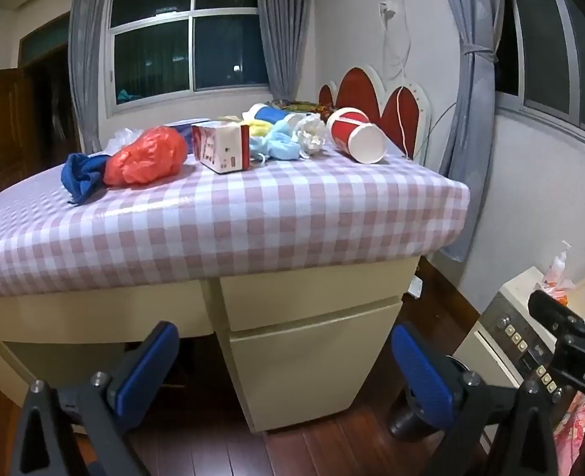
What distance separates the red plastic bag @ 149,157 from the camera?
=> 8.8 inches
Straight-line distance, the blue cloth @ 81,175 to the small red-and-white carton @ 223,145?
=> 6.8 inches
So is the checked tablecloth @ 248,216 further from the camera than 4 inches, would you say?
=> yes
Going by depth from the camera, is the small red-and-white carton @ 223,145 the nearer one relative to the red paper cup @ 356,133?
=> yes
